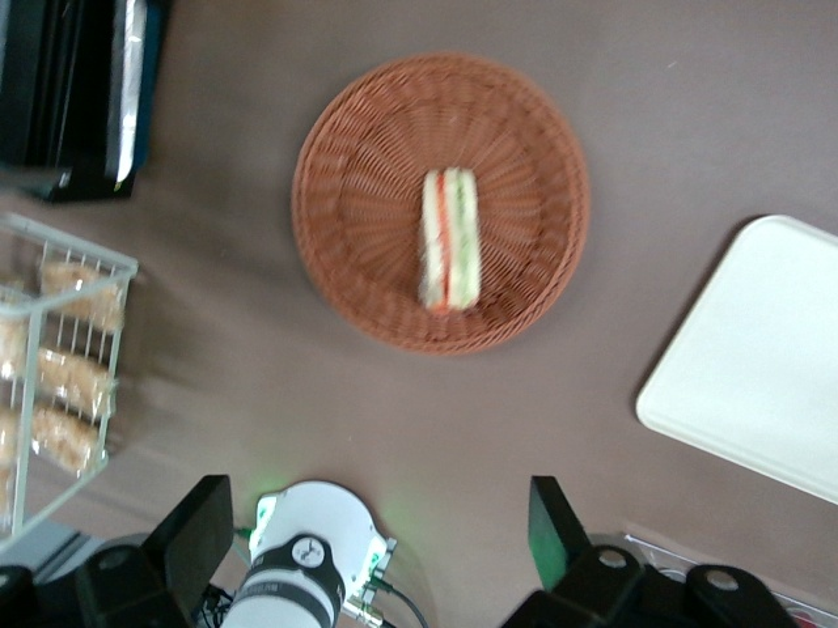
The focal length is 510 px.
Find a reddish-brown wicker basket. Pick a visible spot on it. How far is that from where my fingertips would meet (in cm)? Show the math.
Where the fingertips would meet: at (384, 483), depth ≈ 16.3 cm
Reddish-brown wicker basket: at (426, 111), depth ≈ 51.0 cm
Forward = object depth - fingertip depth = 51.0 - 16.3 = 34.7 cm
Right of the fingertips ≈ 1.6 cm
Down from the fingertips ≈ -26.3 cm
Total distance = √(forward² + right² + down²) = √(34.7² + 1.6² + (-26.3)²) = 43.6 cm
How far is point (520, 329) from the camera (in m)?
0.53
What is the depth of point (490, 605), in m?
0.73
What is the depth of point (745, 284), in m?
0.54
